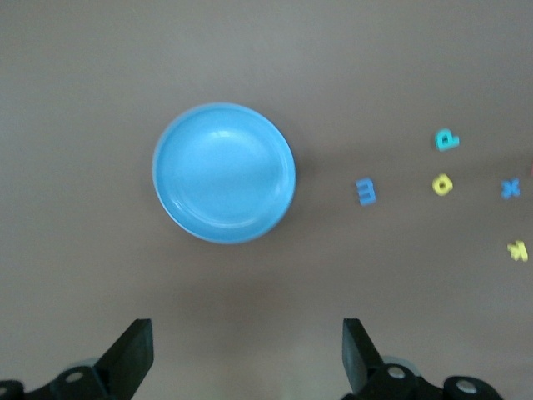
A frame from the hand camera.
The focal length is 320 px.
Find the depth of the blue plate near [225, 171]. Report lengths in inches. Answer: 18.6
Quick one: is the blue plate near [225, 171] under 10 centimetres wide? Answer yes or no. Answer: no
